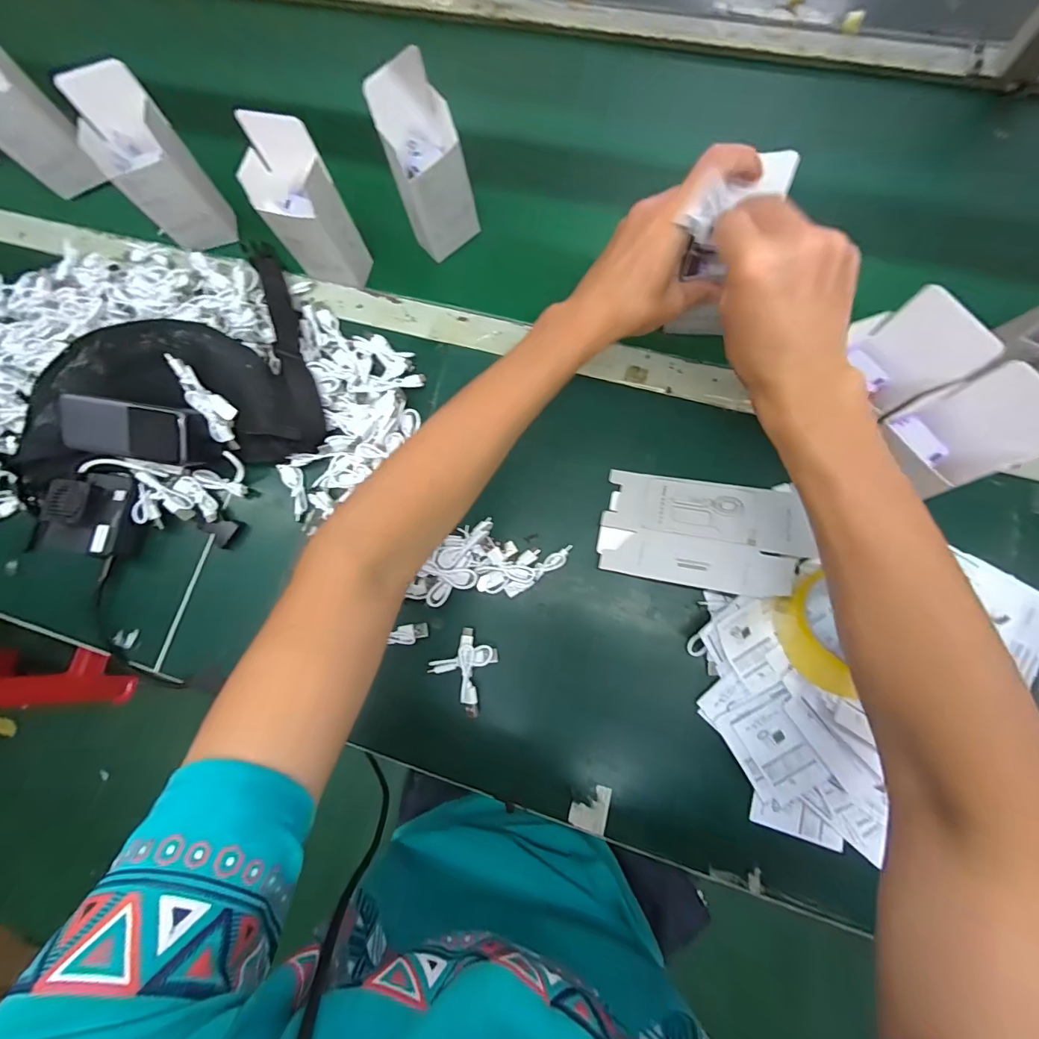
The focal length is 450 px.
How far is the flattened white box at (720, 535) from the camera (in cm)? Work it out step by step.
Edge pixels: (599, 528), (817, 550)
Real size ≈ 19.7 cm
Size in the image = sqrt((817 - 599)^2 + (550 - 528)^2) = 219 px
Distance from the camera = focal length * real size / size in the image = 450 * 19.7 / 219 = 40.5 cm
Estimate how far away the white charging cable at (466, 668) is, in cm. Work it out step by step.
Edge pixels: (428, 664), (478, 714)
Real size ≈ 6.5 cm
Size in the image = sqrt((478 - 428)^2 + (714 - 664)^2) = 71 px
Distance from the camera = focal length * real size / size in the image = 450 * 6.5 / 71 = 41.2 cm
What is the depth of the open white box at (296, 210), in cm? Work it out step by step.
Edge pixels: (251, 110), (337, 284)
Real size ≈ 19.2 cm
Size in the image = sqrt((337 - 251)^2 + (284 - 110)^2) = 194 px
Distance from the camera = focal length * real size / size in the image = 450 * 19.2 / 194 = 44.5 cm
